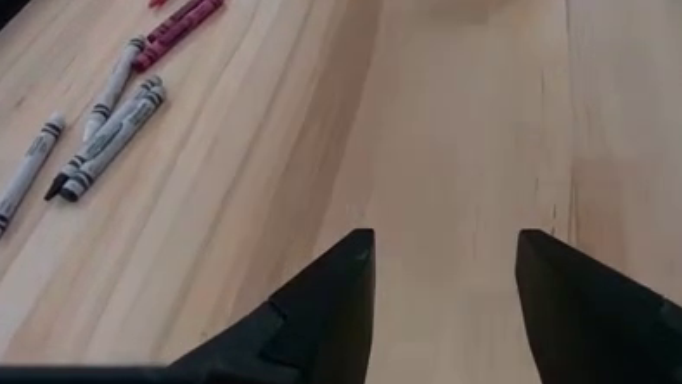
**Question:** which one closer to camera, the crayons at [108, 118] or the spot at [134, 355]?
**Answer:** spot at [134, 355]

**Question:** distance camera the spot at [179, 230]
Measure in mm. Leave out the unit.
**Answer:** 272

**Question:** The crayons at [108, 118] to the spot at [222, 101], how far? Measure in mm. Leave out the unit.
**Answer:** 64

